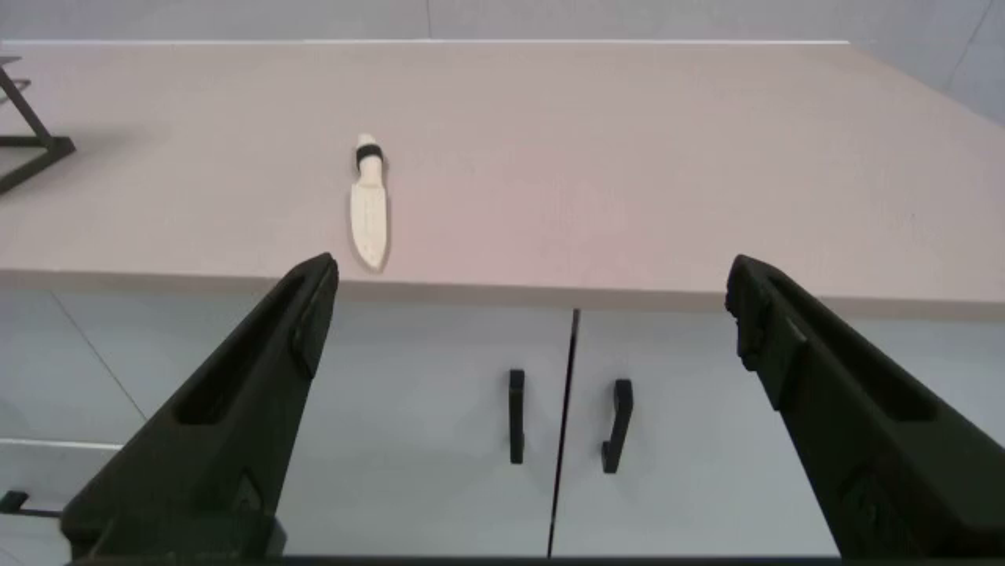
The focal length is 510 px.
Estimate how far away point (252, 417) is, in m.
0.079
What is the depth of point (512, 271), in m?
0.325
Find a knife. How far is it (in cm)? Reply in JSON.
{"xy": [369, 200], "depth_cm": 37.9}
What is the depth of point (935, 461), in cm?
6.7
